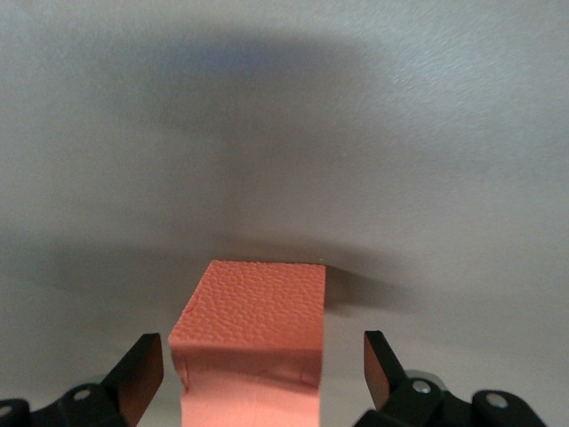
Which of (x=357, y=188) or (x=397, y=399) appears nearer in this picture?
(x=397, y=399)

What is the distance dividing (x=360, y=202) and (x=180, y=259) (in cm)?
9.8

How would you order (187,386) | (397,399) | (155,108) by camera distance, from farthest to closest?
(155,108) → (187,386) → (397,399)

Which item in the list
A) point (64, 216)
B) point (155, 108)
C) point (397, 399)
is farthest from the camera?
point (64, 216)

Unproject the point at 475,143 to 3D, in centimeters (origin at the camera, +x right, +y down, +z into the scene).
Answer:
(8.1, -3.1, 14.7)

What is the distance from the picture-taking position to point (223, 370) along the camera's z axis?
0.422 ft

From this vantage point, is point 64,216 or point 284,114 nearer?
point 284,114

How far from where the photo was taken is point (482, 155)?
14.8 cm

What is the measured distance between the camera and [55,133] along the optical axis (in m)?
0.163

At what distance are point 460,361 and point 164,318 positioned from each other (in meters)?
0.169

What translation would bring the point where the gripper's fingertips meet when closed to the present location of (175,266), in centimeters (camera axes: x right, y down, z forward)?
(-4.9, -3.2, 2.0)

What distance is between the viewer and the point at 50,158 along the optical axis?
16.8 cm

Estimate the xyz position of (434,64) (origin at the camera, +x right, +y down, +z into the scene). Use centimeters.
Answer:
(5.9, -6.0, 13.7)

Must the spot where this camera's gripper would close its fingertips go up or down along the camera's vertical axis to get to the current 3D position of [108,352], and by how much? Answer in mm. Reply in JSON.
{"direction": "down", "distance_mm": 26}

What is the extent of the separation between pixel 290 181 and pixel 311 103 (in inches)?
1.42

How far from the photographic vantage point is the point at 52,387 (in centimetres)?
22.8

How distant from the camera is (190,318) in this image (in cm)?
13.8

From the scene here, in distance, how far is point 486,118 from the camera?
143mm

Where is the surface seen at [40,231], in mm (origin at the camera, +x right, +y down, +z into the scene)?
(-133, 9, 184)

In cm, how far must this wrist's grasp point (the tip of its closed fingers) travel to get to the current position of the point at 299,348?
4.6

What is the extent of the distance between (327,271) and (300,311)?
0.130 ft

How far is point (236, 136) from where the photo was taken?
0.156m

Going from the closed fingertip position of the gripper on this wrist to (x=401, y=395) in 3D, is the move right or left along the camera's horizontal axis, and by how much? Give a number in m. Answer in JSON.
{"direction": "right", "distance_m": 0.045}

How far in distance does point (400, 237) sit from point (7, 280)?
222mm

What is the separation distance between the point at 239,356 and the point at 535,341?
159 millimetres

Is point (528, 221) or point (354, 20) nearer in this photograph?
point (354, 20)

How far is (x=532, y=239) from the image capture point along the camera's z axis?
160 millimetres
